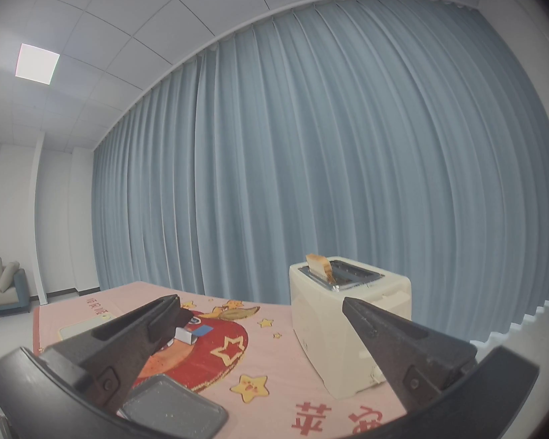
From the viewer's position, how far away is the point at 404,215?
798mm

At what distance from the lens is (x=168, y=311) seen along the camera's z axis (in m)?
0.076

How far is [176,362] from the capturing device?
25.2 cm

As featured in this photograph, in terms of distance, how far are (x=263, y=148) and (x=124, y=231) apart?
1995 millimetres

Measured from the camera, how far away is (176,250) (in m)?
1.337

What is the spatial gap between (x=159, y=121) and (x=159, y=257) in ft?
4.711

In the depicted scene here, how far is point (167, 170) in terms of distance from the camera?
137.6 cm

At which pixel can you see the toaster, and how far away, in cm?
(343, 325), 17.9 cm

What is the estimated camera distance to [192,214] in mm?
1224

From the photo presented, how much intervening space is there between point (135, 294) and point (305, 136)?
1201 mm

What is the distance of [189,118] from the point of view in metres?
1.257

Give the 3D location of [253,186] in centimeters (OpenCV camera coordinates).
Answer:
(-12.8, -20.5, 106.7)

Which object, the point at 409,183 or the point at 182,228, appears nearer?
the point at 409,183

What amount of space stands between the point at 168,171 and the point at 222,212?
749 mm

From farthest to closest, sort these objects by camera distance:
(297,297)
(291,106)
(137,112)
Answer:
(137,112) → (291,106) → (297,297)

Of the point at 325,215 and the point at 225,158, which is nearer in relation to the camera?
the point at 325,215

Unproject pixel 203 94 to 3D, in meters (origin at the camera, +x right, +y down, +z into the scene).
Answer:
(-0.597, -1.085, 1.211)

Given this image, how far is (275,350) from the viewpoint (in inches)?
11.83
